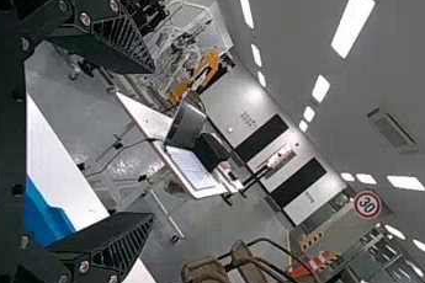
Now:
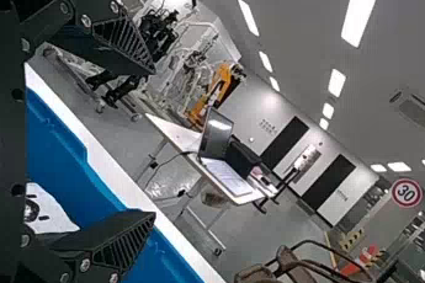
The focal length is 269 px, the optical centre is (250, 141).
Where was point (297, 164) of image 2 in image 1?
[271, 161]
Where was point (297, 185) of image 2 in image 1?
[268, 181]
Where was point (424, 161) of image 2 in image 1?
[388, 177]
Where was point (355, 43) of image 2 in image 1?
[343, 54]
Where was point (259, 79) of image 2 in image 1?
[247, 71]
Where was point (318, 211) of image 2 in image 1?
[284, 209]
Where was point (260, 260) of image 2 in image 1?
[217, 251]
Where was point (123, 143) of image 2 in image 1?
[94, 115]
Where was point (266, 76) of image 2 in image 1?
[255, 70]
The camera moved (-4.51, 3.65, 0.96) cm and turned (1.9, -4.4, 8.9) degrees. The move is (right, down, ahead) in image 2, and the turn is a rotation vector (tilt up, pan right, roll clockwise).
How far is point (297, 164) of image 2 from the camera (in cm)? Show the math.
Same point in image 1: (271, 161)
Lens distortion: small
With the camera's turn undone = (271, 161) rotated by (-1.9, 4.4, -8.9) degrees = (296, 165)
Disparity in x = 296 − 297 = -1 px, too small to triangulate
Estimated depth ≈ 843.4 cm
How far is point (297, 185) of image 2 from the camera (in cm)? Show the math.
Same point in image 1: (268, 181)
Lens distortion: small
With the camera's turn undone = (268, 181) rotated by (-1.9, 4.4, -8.9) degrees = (296, 186)
Disparity in x = 296 − 297 = -1 px, too small to triangulate
Estimated depth ≈ 847.2 cm
